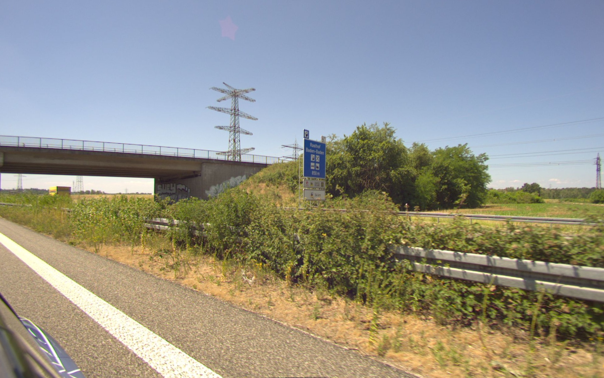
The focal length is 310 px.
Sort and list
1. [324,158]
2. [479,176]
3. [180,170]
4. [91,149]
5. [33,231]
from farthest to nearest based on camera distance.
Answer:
[479,176] → [180,170] → [91,149] → [324,158] → [33,231]

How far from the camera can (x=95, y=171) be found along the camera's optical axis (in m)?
46.2

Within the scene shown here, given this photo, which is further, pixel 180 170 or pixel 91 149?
pixel 180 170

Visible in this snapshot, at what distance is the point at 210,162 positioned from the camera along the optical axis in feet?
152

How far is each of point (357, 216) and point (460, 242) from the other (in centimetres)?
130

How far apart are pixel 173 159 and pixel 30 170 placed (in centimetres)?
2163

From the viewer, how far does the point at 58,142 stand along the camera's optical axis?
129 ft

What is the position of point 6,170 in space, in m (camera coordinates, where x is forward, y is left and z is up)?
(44.85, 41.51, 2.45)

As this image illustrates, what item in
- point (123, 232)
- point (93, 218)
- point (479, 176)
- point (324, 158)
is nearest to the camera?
point (123, 232)

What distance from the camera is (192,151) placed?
45463mm

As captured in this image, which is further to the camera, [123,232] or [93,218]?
[93,218]

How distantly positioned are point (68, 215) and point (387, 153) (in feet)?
141

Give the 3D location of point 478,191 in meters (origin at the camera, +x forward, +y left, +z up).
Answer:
(72.44, -41.92, -0.75)

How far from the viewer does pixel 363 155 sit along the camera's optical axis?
45072 mm

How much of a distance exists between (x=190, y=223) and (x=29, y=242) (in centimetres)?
609

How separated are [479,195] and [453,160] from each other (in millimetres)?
8698

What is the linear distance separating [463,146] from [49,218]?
224ft

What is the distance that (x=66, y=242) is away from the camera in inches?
368

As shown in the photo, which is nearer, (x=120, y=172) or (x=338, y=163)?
(x=338, y=163)

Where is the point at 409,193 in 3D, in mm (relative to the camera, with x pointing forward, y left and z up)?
(48197, -17165, -852)

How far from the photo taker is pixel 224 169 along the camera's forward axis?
1869 inches

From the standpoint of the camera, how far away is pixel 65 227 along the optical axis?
10.9 m

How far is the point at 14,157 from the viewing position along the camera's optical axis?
3895 centimetres
